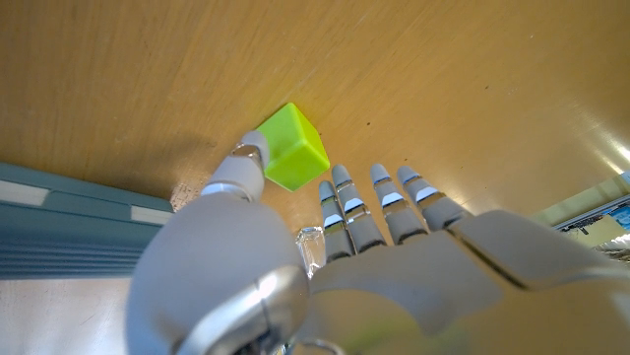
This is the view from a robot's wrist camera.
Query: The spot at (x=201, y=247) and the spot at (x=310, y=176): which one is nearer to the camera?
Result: The spot at (x=201, y=247).
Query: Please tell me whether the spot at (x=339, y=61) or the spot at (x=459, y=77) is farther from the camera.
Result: The spot at (x=459, y=77).
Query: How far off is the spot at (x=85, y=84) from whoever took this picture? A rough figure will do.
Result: ~0.12 m.
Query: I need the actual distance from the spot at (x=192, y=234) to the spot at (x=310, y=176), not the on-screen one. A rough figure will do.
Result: ~0.11 m.
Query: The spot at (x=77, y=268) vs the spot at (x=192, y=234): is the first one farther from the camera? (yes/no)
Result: Yes.
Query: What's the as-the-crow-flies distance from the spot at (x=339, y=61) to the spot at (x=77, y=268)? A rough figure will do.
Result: ~0.24 m.
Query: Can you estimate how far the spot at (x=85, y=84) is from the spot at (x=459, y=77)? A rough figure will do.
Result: ~0.27 m.
